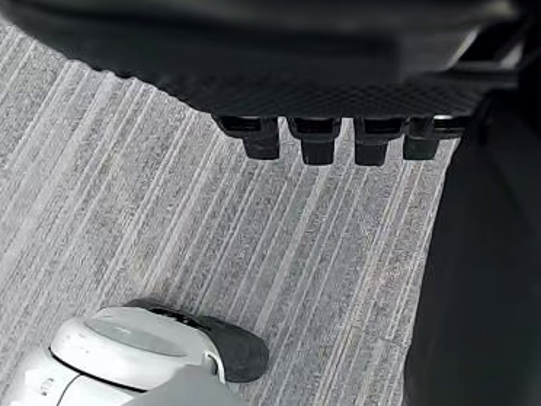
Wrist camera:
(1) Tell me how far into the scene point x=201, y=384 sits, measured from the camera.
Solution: About 20.6 cm
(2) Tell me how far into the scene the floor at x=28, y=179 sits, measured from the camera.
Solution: About 61.5 cm
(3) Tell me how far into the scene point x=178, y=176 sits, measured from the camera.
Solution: About 62.9 cm
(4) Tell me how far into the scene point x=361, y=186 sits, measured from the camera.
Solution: About 64.2 cm
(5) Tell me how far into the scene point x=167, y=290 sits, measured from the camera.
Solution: About 59.9 cm
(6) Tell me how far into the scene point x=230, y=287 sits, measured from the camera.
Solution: About 60.5 cm
